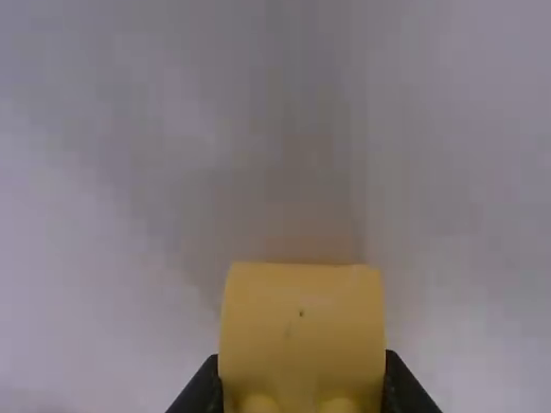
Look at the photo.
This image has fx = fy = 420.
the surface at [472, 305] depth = 9.9cm
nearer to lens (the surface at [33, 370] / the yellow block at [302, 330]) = the yellow block at [302, 330]
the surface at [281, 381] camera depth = 7.7cm
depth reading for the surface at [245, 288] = 8.4cm
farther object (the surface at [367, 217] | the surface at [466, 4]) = the surface at [367, 217]
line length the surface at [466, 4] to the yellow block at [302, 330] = 6.5cm
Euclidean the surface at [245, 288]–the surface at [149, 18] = 5.3cm
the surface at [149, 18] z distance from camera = 7.7cm
